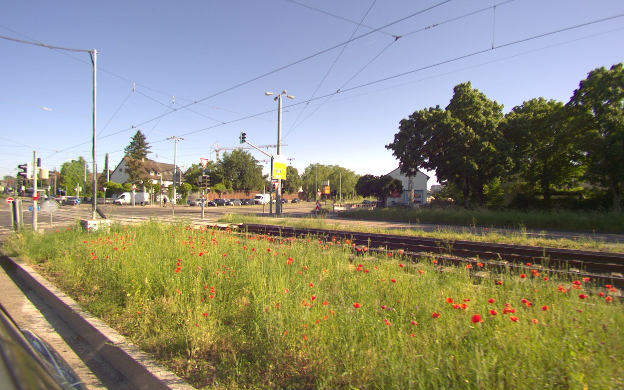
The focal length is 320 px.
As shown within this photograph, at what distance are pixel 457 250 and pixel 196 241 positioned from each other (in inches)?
273

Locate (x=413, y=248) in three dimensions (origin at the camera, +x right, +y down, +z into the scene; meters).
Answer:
(3.14, 1.55, 9.56)

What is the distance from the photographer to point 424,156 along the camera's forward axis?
1142 inches

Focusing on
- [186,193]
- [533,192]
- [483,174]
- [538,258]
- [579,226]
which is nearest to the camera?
[538,258]

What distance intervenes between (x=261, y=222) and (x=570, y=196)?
111 feet

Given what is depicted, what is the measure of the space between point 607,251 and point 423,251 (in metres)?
4.58

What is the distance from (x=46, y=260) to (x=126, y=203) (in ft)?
195

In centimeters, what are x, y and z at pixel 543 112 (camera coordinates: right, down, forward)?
(2414, -804, 3315)

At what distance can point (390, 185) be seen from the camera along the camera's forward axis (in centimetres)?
4215

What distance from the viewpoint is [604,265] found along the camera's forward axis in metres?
6.86

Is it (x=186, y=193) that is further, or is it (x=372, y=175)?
(x=186, y=193)

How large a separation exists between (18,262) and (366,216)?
90.6ft

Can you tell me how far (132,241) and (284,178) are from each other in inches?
1083

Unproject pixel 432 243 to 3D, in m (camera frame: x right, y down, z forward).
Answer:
(4.15, 1.59, 10.75)

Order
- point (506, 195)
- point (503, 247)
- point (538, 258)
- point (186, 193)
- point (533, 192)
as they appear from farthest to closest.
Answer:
1. point (186, 193)
2. point (506, 195)
3. point (533, 192)
4. point (503, 247)
5. point (538, 258)

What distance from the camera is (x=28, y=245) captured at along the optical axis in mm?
8316

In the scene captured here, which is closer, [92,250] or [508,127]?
[92,250]

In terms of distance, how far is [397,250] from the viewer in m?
9.58

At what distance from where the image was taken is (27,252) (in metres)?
7.29

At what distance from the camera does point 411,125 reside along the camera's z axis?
2991cm

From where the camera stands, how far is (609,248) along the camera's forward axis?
8.97 metres

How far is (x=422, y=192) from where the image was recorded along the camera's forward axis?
68.2m

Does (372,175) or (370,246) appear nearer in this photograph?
(370,246)
